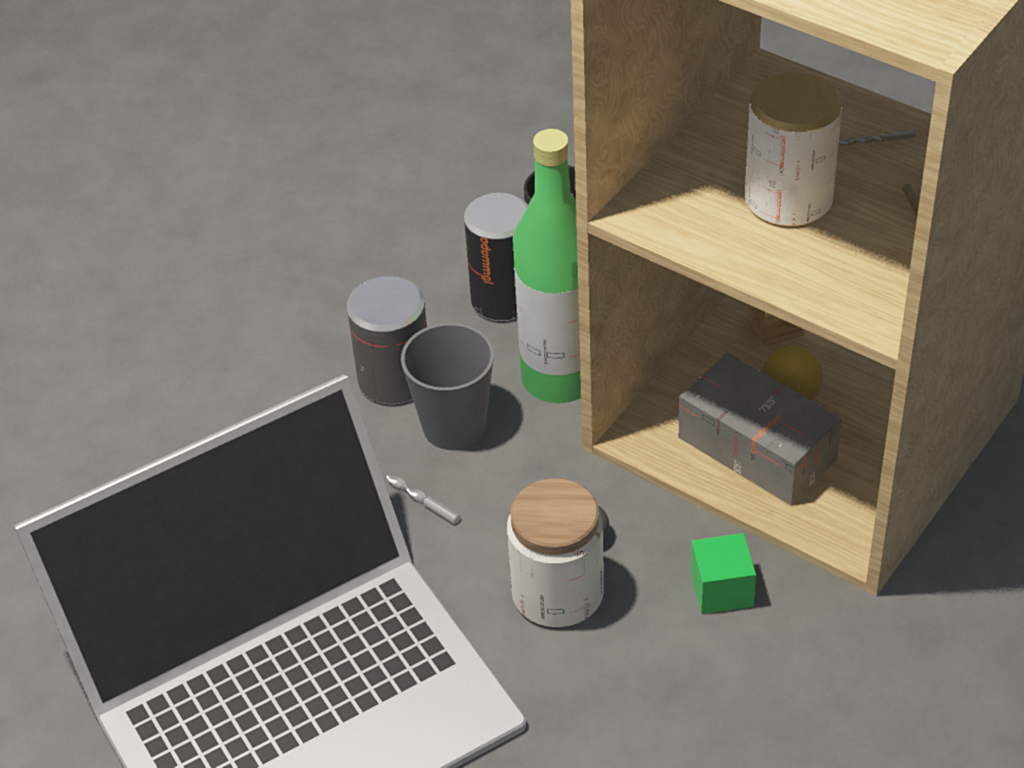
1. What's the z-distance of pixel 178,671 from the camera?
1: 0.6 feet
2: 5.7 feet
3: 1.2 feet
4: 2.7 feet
2
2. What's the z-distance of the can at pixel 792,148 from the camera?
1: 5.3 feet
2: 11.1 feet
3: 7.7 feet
1
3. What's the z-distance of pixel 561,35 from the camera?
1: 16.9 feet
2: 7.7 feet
2
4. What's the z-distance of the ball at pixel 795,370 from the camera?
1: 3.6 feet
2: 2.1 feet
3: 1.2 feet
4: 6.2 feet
4
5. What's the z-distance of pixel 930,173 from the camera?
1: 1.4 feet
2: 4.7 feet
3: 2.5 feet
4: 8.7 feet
2
